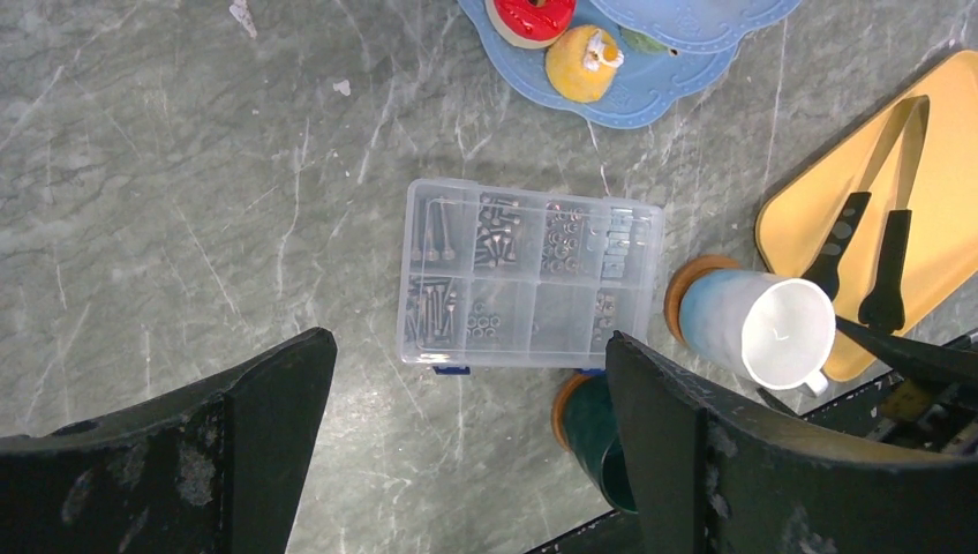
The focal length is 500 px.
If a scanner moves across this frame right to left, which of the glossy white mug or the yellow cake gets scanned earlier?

The glossy white mug

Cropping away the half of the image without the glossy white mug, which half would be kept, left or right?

Right

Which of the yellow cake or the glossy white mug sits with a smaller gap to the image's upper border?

The yellow cake

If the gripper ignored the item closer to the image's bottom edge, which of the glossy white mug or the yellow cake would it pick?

The yellow cake

